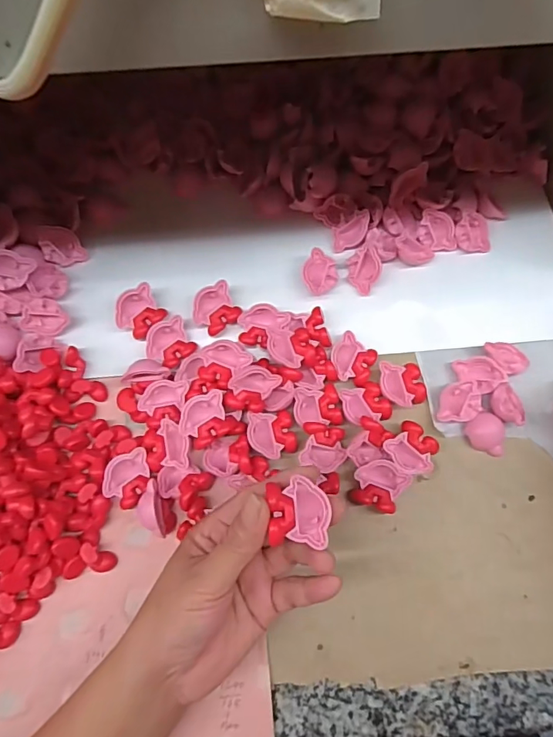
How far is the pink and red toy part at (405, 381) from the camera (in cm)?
35.4
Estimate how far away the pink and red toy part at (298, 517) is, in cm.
24.4
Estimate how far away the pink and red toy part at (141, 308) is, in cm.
35.5
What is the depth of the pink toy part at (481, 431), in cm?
34.5
